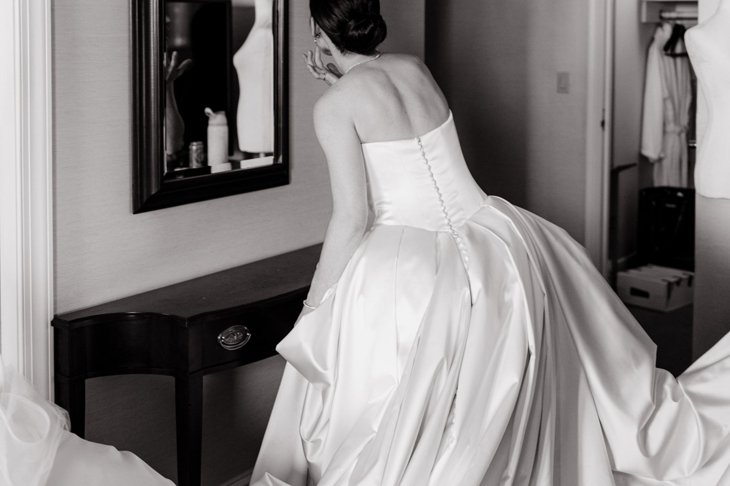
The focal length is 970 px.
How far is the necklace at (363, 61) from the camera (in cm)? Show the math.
Opposite edges: (347, 70), (381, 55)
Real size ≈ 9.6 cm
Apparent size = √((381 − 347)² + (70 − 55)²) = 37 px
Distance from the camera = focal length × real size / apparent size = 970 × 9.6 / 37 = 251.7 cm
